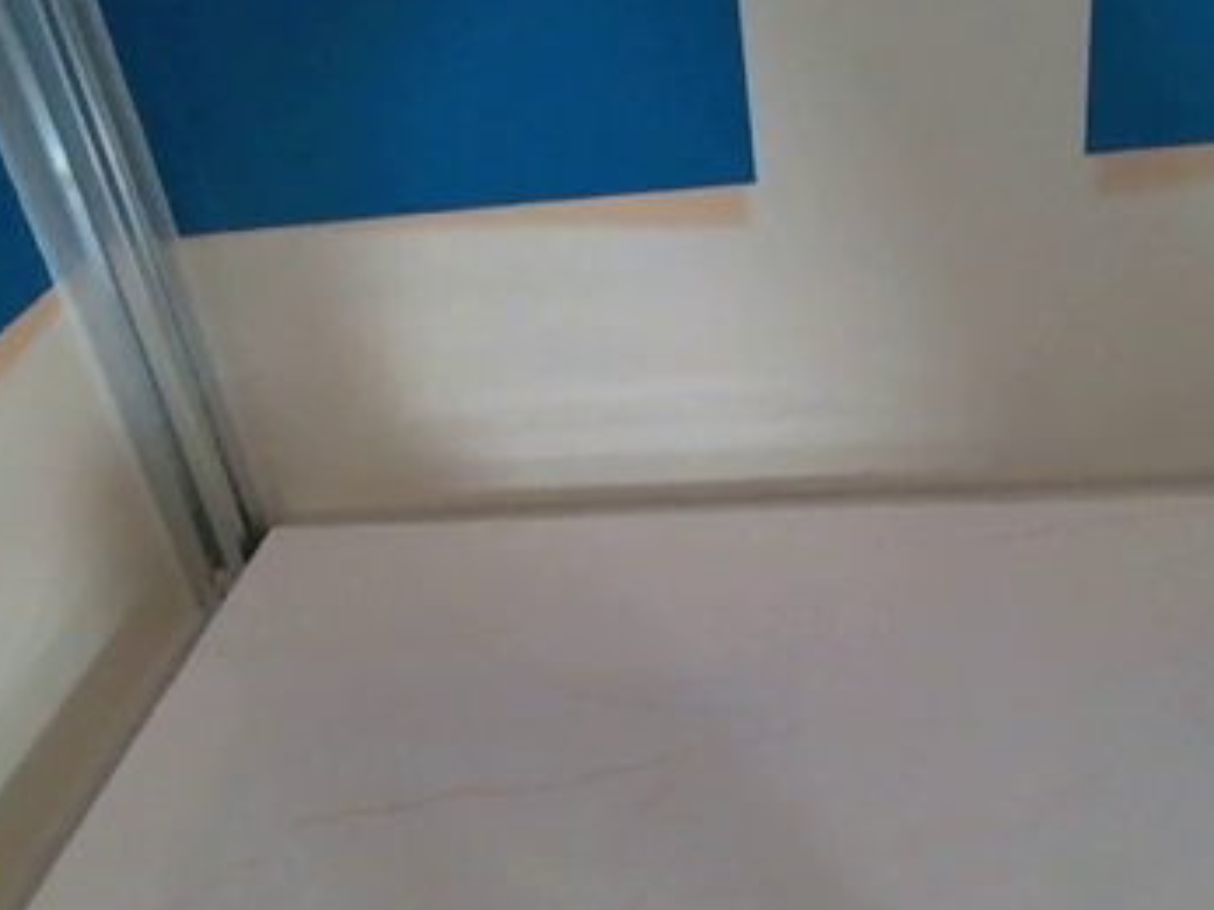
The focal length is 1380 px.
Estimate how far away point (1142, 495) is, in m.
0.553
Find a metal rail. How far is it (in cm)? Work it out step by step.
Location: (61, 152)
Opposite edges: (17, 189), (143, 136)
Apparent span = √((143 - 17)² + (189 - 136)²) = 137 px
Real span ≈ 5.5 cm
Distance = focal length · real span / apparent span = 1380 · 5.5 / 137 = 55.4 cm
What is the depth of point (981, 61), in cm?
49.9
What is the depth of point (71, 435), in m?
0.576
